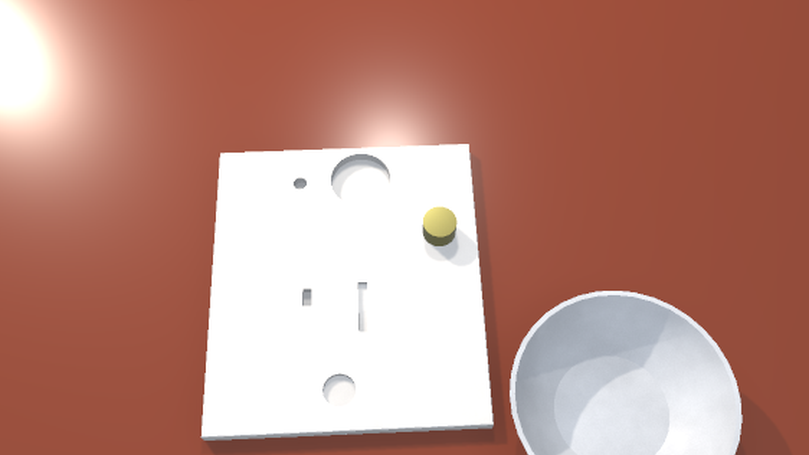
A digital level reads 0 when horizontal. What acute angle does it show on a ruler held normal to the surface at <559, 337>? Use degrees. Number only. 40
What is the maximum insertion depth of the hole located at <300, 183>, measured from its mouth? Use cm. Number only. 0.7
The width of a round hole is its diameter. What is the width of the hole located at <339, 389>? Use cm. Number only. 2.0
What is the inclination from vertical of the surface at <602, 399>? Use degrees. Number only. 90
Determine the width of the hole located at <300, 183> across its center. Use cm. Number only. 0.9
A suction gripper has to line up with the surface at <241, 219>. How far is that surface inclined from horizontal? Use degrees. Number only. 0
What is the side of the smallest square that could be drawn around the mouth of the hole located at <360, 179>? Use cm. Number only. 4.1
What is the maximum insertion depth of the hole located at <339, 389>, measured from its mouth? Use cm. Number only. 0.4
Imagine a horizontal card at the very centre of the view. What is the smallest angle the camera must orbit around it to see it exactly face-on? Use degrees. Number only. 27
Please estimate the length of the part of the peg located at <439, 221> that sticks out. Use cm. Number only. 1.5
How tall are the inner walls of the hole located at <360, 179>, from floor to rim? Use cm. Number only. 0.8
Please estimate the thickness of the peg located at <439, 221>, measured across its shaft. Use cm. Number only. 2.2
